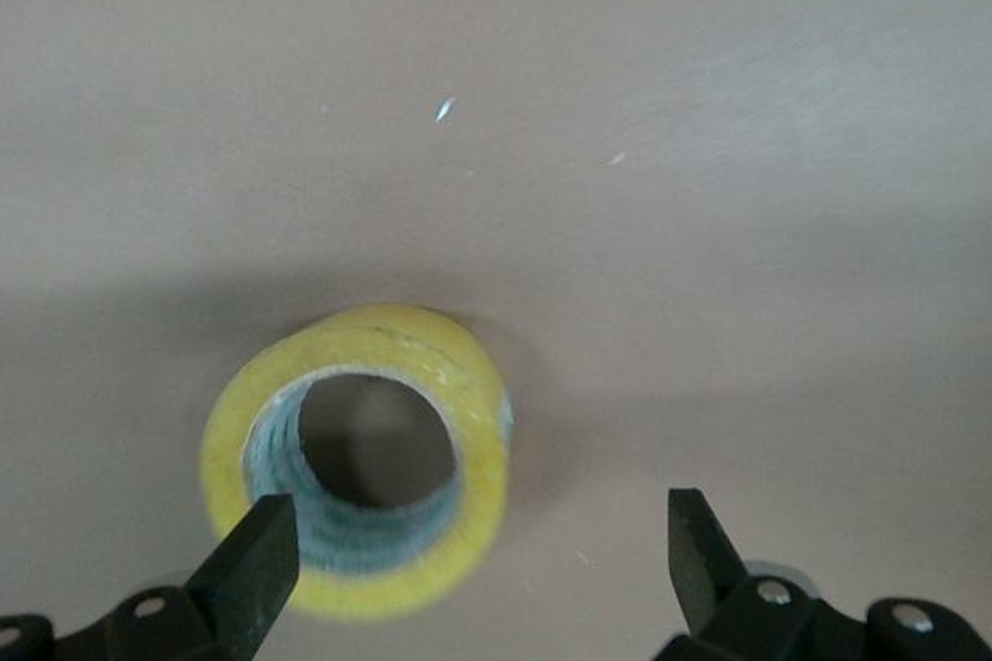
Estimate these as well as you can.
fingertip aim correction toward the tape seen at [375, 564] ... Left 4.4 cm and down 5.5 cm
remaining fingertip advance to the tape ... 6.1 cm
